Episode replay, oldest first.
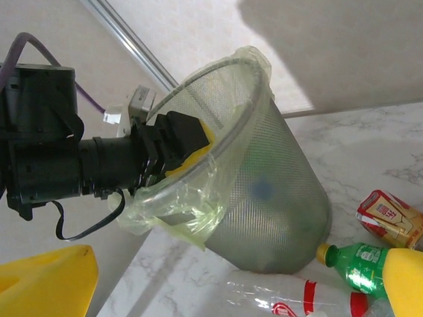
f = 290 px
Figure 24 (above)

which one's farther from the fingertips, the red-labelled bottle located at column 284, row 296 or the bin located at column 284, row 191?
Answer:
the red-labelled bottle
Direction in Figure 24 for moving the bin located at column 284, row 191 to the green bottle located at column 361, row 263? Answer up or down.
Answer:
down
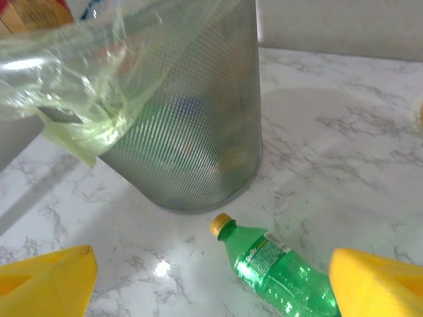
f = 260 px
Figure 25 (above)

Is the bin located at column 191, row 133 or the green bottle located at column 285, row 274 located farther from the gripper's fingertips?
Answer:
the green bottle
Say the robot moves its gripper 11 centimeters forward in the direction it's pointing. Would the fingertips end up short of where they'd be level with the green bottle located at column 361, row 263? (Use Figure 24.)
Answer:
yep
